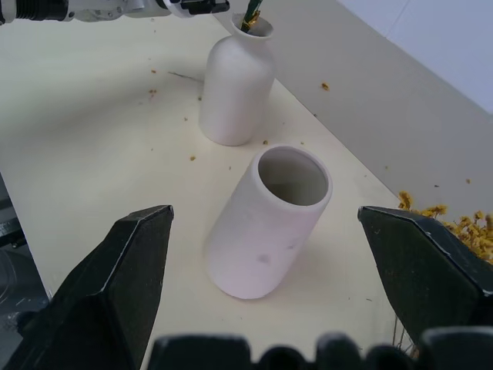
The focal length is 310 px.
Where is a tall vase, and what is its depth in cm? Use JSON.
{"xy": [240, 72], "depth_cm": 31.1}
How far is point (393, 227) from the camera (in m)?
0.084
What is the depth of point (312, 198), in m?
0.213
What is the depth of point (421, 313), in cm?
7.2
